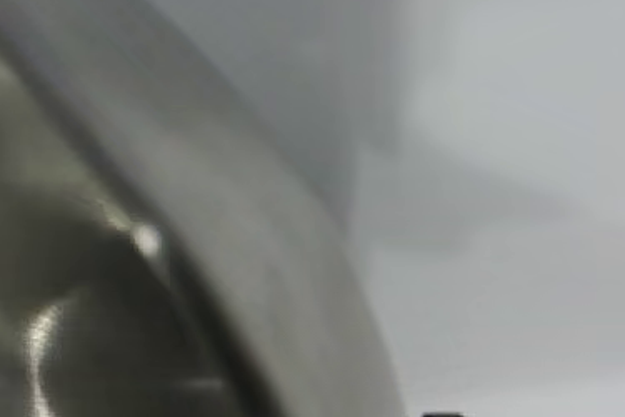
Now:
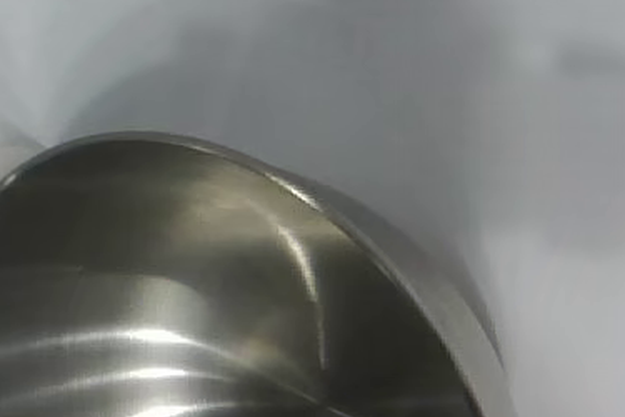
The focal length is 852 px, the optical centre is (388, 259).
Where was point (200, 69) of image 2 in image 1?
out of view
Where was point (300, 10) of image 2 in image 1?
out of view
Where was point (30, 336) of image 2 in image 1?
out of view
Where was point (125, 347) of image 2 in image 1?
out of view
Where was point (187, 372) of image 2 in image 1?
out of view
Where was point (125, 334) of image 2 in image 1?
out of view
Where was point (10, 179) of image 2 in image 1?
out of view
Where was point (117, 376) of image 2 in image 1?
out of view
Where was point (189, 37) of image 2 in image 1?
out of view
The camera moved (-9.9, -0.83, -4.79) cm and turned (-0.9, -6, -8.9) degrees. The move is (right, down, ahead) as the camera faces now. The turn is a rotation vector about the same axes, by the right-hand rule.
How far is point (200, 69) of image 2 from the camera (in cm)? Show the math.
Same point in image 1: out of view, so can't triangulate
Depth ≈ 33.2 cm
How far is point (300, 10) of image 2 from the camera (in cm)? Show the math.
Same point in image 1: out of view, so can't triangulate
Depth ≈ 31.3 cm
